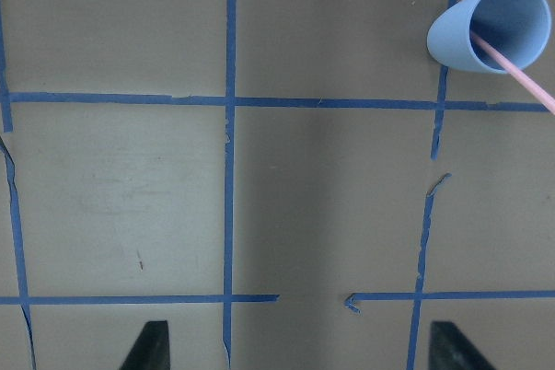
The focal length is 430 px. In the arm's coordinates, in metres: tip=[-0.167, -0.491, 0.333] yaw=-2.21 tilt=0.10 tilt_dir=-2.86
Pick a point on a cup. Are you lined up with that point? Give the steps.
Cup: pixel (509, 15)
Where the gripper would land: (253, 178)
Gap right in the image ≈ 0.250 m
Gap up in the image ≈ 0.166 m
Image right, in the arm's axes = (cos(yaw), sin(yaw)) = (cos(-2.21), sin(-2.21)) = (-0.597, -0.803)
Image up, in the arm's axes = (-sin(yaw), cos(yaw)) = (0.803, -0.597)
Move = gap right · image right + gap up · image up = 0.250 · (-0.597, -0.803) + 0.166 · (0.803, -0.597) = (-0.016, -0.300) m
Target = tip + move = (-0.167, -0.491) + (-0.016, -0.300) = (-0.183, -0.791) m
Distance to move = √((-0.016)² + (-0.300)²) = 0.300 m
Lined up (within 0.02 m)? 0.300 ≥ 0.02, so no
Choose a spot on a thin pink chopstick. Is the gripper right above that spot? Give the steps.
Thin pink chopstick: pixel (513, 70)
Where the gripper would land: (253, 178)
Gap right in the image ≈ 0.225 m
Gap up in the image ≈ 0.110 m
Image right, in the arm's axes = (cos(yaw), sin(yaw)) = (cos(-2.21), sin(-2.21)) = (-0.597, -0.803)
Image up, in the arm's axes = (-sin(yaw), cos(yaw)) = (0.803, -0.597)
Move = gap right · image right + gap up · image up = 0.225 · (-0.597, -0.803) + 0.110 · (0.803, -0.597) = (-0.046, -0.246) m
Target = tip + move = (-0.167, -0.491) + (-0.046, -0.246) = (-0.213, -0.737) m
Distance to move = √((-0.046)² + (-0.246)²) = 0.250 m
Lined up (within 0.02 m)? 0.250 ≥ 0.02, so no
